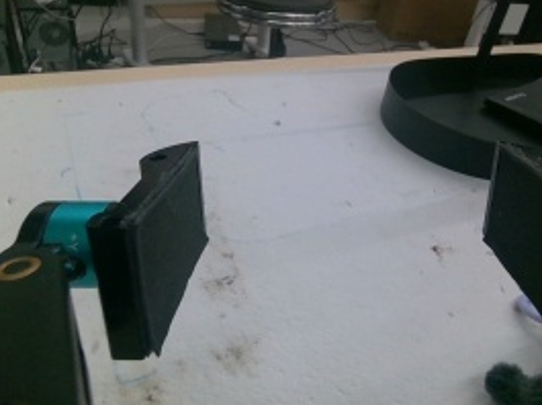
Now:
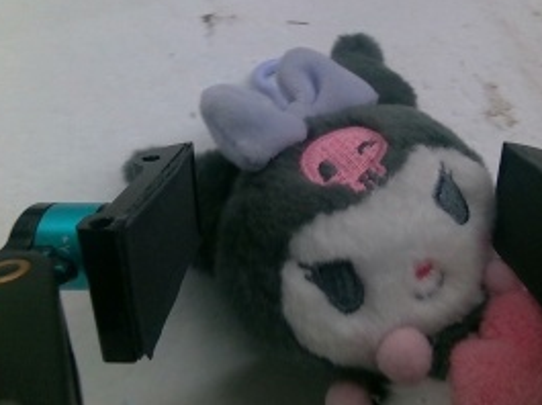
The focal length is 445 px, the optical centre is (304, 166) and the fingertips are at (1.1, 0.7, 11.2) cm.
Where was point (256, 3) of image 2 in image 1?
[461, 239]
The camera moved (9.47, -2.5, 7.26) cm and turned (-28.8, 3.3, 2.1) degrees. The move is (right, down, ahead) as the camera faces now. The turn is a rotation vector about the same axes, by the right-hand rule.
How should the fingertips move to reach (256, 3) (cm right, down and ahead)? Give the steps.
In image 1: (461, 239)
Lens distortion: small
With the camera's turn undone = (461, 239) rotated by (28.8, -3.3, -2.1) degrees = (438, 4)
Parallax in x = 438 - 256 = 182 px
Pixels from centre = 438 - 304 = 134 px
Depth = (focal length × move right - pixels from centre × move ahead) / parallax = (445 × 9.47 - 134 × 7.26) / 182 = (4214.15 - 972.84) / 182 = 3241.31 / 182 = 17.8 cm
Right of the camera = (x - centre x) × depth / focal length = (256 - 304) × 17.8 / 445 = -1.9 cm
Down from the camera = (y - centre y) × depth / focal length = (3 - 166) × 17.8 / 445 = -6.5 cm
Offset = (right, down, depth) - fingertips = (-1.9, -6.5, 17.8) - (1.1, 0.7, 11.2) = (-3.0, -7.2, 6.6) cm
Between the fingers? no
